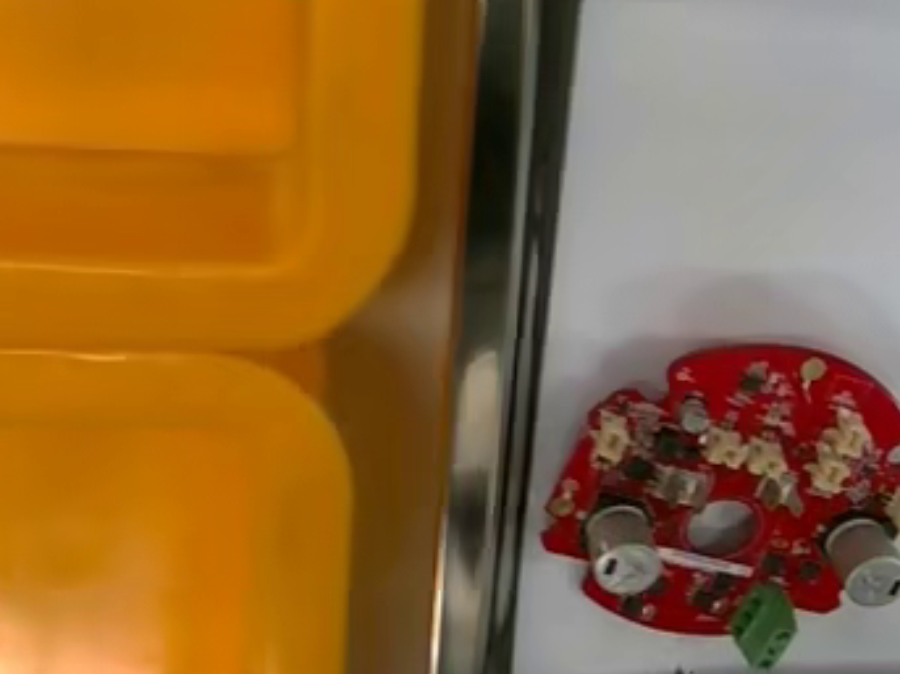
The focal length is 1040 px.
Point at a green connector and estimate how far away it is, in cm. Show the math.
Position in the image: (764, 625)
Edges: (741, 650), (789, 602)
Size in pixels = sqrt((789 - 741)^2 + (650 - 602)^2) = 68 px
True size ≈ 1.8 cm
Distance = focal length * true size / size in pixels = 1040 * 1.8 / 68 = 27.5 cm
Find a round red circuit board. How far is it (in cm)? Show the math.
Position in the image: (736, 473)
Edges: (548, 524), (890, 455)
Size in pixels = sqrt((890 - 548)^2 + (524 - 455)^2) = 349 px
True size ≈ 8.6 cm
Distance = focal length * true size / size in pixels = 1040 * 8.6 / 349 = 25.6 cm
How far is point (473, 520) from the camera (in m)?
0.235
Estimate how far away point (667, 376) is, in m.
0.239
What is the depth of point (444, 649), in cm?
24.2
